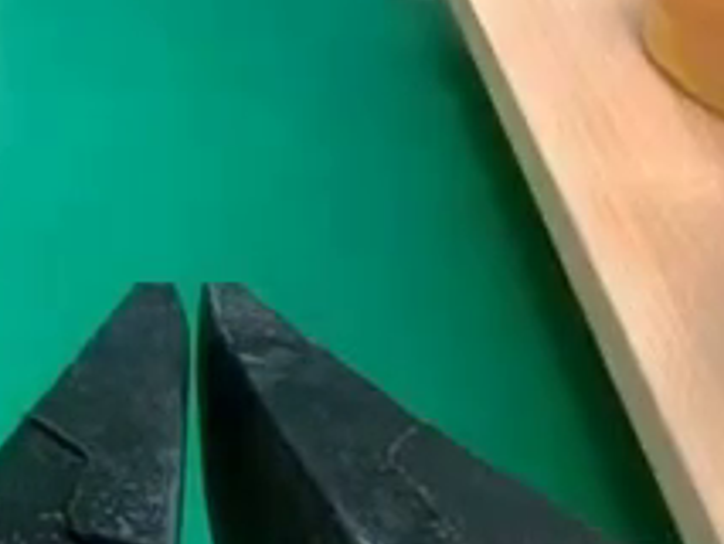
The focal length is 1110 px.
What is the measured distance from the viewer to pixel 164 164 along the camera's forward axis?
0.373 meters

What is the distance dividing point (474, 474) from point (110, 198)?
296mm

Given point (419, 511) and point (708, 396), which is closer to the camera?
point (419, 511)

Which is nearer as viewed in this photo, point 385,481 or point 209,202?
point 385,481

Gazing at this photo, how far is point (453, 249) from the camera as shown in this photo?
37.7 centimetres

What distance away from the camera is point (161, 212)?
355 millimetres

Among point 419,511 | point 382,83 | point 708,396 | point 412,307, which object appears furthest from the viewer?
point 382,83

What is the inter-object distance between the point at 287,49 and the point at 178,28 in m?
0.045

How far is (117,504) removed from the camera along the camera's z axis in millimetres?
64

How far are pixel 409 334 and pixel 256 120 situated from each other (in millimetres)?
109

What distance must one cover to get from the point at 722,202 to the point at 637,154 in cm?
2.7

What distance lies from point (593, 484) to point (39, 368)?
0.493 ft

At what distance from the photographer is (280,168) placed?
1.274ft

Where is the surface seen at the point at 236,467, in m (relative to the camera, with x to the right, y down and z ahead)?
(-0.010, 0.015, 0.089)

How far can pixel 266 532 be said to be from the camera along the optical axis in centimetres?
8.3

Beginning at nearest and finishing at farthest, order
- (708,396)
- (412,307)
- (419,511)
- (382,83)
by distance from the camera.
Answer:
(419,511) → (708,396) → (412,307) → (382,83)

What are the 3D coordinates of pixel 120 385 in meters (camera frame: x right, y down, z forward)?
(-0.018, 0.008, 0.081)

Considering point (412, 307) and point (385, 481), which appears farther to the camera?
point (412, 307)

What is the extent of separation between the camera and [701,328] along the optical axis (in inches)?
12.21

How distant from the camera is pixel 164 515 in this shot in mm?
65

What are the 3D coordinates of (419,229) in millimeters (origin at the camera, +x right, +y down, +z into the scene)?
(17, -15, 381)

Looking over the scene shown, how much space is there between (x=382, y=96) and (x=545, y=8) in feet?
0.219

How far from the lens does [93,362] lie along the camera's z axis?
85mm
